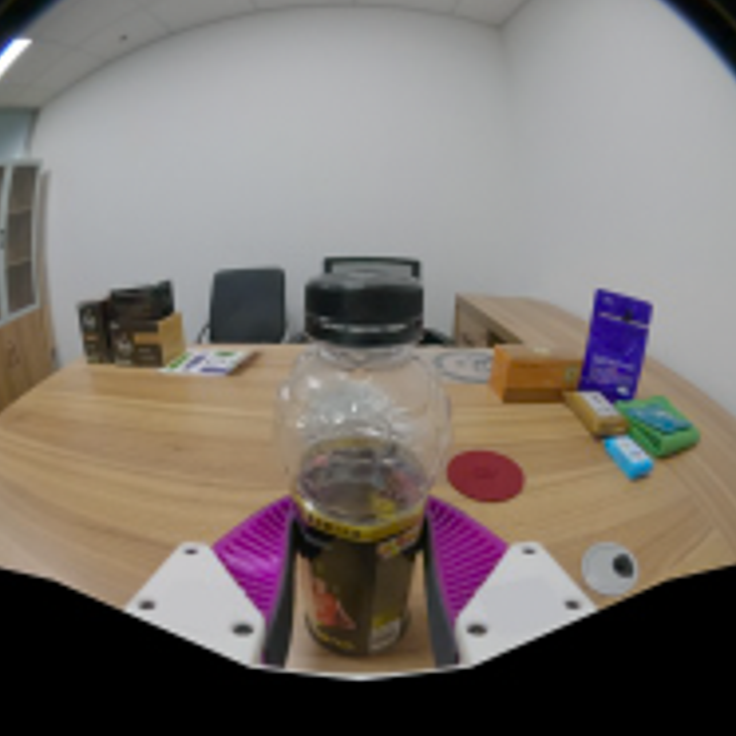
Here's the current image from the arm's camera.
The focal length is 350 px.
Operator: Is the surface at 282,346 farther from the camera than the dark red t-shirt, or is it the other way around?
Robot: not in this picture
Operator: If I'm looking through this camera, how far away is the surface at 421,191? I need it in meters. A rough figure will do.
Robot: 1.63 m
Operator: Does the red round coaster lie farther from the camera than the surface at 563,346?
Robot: no
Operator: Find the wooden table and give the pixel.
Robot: 156,433
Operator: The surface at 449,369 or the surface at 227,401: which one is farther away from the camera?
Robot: the surface at 449,369
